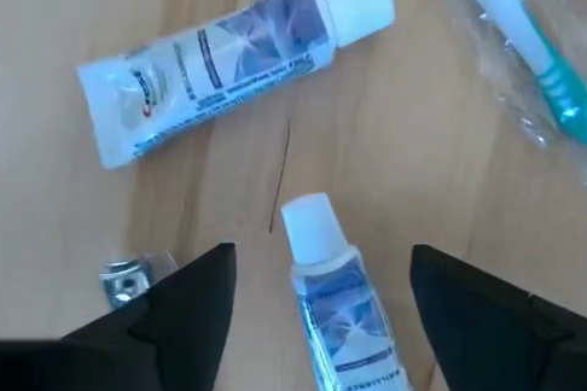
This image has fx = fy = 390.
To be in line with the bigger tube @ (232, 58), the fingertips should slide 1.1 in to the left.
Before approaching the small tube @ (336, 299), the arm must first move 0.1 in to the right and 0.6 in down.
The forward distance from the fingertips along the approach axis to the toothbrush @ (564, 100) is 0.9 in.
In the wrist camera view, aligning the jaws with the toothbrush @ (564, 100) takes a move of 2.8 in to the right and 1.6 in up.
Looking down the gripper's axis, the fingertips are behind the bigger tube @ (232, 58) by 0.9 in.
Looking through the wrist camera, the vertical separation between the gripper's forward line and the bigger tube @ (232, 58) is 2.1 in up.
